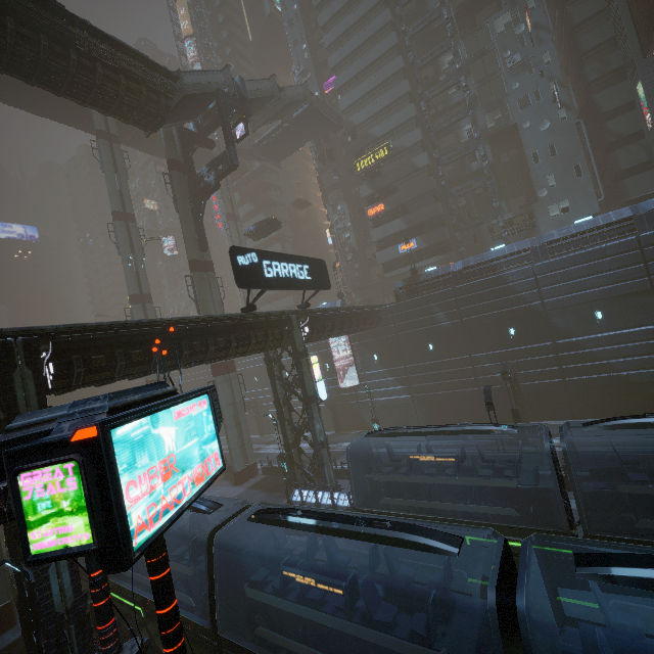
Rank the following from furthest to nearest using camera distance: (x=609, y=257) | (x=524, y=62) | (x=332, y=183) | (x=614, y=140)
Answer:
(x=332, y=183) > (x=524, y=62) > (x=614, y=140) > (x=609, y=257)

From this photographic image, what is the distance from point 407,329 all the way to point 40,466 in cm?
2930

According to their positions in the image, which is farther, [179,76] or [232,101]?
[232,101]

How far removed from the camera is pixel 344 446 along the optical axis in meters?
30.5

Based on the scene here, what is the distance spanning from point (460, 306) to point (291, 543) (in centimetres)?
2308

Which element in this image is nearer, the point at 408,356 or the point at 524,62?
the point at 408,356

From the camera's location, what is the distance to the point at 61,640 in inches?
384

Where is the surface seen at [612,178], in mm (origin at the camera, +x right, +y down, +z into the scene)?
(29751, -15488, 34062)

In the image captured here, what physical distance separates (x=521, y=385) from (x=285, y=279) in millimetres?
20818

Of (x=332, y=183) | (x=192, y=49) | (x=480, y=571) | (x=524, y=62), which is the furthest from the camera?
(x=192, y=49)

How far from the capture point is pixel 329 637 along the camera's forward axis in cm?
947

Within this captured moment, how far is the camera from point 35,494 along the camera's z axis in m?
3.44

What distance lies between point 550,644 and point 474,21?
53474 mm

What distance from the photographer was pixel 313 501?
20.3 meters

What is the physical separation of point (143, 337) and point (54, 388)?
3191 millimetres

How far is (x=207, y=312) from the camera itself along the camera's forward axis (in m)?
27.7

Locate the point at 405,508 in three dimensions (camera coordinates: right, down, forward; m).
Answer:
(3.60, 8.35, 15.05)

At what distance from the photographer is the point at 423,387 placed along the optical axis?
3033 centimetres

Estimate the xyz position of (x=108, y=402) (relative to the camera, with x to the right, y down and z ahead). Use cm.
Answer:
(-271, 93, 405)

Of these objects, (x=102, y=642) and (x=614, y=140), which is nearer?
(x=102, y=642)

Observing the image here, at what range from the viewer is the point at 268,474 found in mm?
27578

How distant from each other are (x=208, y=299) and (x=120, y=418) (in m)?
25.7

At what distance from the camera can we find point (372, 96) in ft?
135
